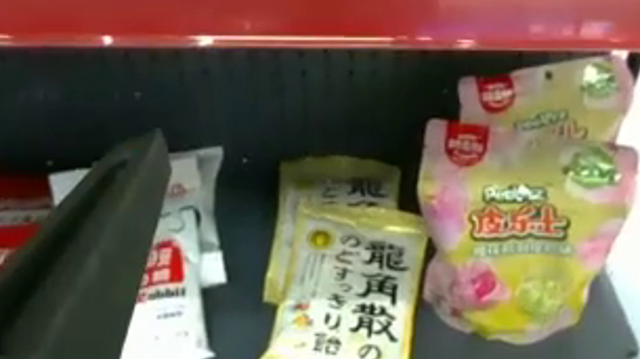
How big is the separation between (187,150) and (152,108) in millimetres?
64

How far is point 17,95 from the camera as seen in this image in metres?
0.747

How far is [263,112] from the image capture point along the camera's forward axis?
76.6 centimetres

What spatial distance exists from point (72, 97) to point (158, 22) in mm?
491

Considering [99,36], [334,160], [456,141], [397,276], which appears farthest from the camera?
[334,160]

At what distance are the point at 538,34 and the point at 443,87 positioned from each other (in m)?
0.448

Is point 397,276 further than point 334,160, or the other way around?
point 334,160

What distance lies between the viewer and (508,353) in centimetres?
62.2

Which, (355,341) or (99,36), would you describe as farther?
(355,341)

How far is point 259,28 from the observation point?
29.7cm

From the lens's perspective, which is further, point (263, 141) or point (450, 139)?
point (263, 141)

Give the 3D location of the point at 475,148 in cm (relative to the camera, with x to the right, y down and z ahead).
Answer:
(12.7, -2.5, 55.5)

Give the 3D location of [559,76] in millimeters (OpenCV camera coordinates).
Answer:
(215, -91, 603)

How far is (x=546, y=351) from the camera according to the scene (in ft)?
2.047

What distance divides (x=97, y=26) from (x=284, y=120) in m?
0.476

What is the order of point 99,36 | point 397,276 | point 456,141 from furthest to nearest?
point 397,276, point 456,141, point 99,36

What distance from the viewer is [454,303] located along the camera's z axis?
624 millimetres

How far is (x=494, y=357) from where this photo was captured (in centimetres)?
62.1

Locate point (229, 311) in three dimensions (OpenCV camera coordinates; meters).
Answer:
(-0.083, 0.125, 0.659)

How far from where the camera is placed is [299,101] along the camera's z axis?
29.83 inches

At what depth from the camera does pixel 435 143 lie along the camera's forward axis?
56.2 centimetres

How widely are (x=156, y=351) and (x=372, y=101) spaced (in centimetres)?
33.9

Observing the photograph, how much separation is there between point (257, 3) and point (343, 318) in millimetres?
394
